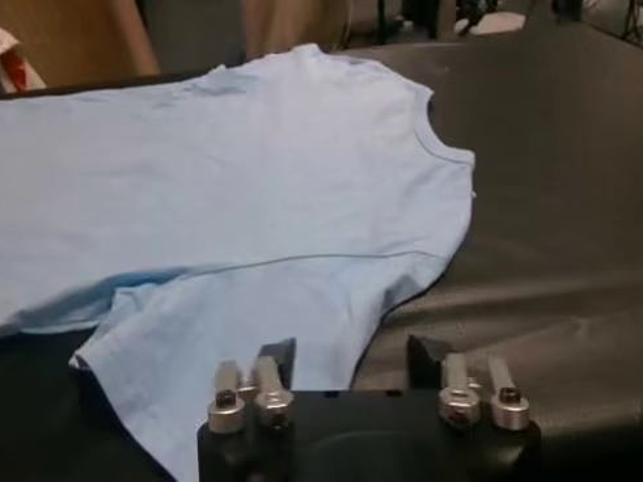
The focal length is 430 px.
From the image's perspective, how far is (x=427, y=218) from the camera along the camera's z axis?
319mm

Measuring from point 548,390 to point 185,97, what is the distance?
1.603 feet

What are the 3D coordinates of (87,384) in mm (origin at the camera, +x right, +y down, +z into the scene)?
(-134, 82, 247)

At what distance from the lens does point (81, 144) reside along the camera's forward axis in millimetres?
460

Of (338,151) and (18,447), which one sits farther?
(338,151)

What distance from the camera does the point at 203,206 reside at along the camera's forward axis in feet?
1.166

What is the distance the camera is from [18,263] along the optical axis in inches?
12.80

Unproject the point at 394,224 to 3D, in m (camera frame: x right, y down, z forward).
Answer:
(0.054, -0.012, 0.315)

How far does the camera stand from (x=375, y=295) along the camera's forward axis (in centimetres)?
25.7

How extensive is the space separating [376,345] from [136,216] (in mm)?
226

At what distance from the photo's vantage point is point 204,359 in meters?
0.245

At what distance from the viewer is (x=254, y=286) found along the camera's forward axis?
0.923ft

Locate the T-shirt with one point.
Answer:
[199,197]

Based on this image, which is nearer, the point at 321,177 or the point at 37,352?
the point at 37,352

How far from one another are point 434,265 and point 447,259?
0.011 meters

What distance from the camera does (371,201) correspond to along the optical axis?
0.339 m

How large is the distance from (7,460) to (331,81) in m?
0.448
